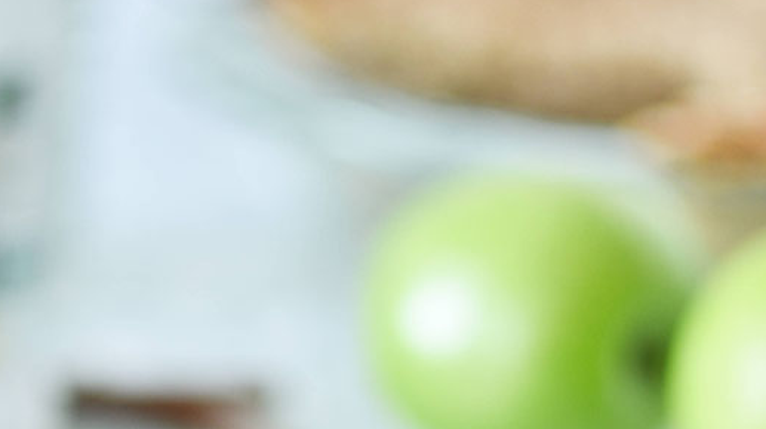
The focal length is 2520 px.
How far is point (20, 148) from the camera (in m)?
0.55
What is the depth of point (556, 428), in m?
0.47
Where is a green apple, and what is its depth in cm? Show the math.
Location: (525, 323)
Edge pixels: (374, 247), (661, 391)
Size in pixels = √((661 − 374)² + (391 − 247)²) = 321 px
True size ≈ 6.0 cm
Depth = focal length × true size / size in pixels = 2520 × 6.0 / 321 = 47.1 cm
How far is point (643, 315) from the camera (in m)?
0.47
